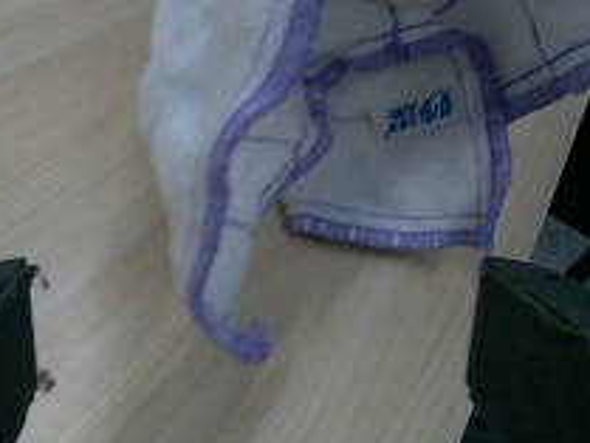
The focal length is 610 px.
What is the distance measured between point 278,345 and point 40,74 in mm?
128

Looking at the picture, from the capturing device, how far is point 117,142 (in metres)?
0.201

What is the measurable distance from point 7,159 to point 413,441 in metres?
0.143

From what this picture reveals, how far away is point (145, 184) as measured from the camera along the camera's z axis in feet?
0.630

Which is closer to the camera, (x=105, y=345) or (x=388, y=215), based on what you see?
(x=105, y=345)

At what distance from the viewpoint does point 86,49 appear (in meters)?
0.228

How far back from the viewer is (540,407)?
7.8cm

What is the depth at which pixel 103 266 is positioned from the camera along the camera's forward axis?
164mm

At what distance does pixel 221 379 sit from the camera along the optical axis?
0.156 m

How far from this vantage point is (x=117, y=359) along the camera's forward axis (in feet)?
0.483

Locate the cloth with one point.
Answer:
[342,80]

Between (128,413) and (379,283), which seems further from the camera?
(379,283)

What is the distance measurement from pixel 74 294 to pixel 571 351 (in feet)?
0.395

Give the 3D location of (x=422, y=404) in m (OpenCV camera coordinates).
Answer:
(0.035, 0.052, 0.178)

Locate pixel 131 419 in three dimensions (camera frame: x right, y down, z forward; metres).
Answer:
(-0.039, 0.047, 0.139)

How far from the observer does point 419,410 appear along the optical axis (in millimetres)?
176

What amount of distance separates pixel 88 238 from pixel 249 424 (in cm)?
6.9

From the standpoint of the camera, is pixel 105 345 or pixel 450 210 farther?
pixel 450 210
